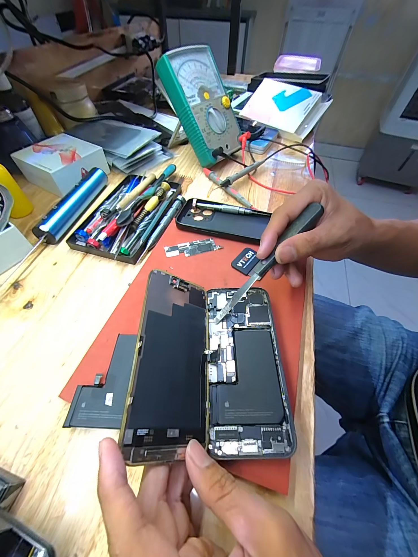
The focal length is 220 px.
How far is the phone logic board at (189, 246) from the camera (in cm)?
28.8
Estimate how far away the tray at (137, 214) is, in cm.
32.6
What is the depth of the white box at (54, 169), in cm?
37.3
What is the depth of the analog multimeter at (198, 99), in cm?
38.1
